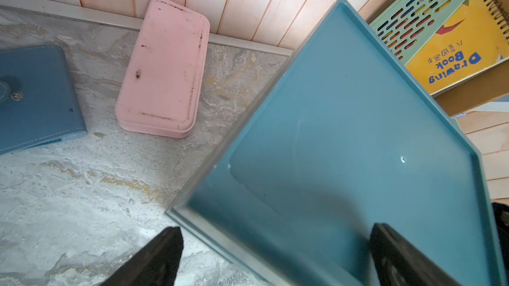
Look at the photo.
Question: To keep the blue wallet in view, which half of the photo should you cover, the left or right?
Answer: right

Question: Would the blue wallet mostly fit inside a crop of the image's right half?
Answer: no

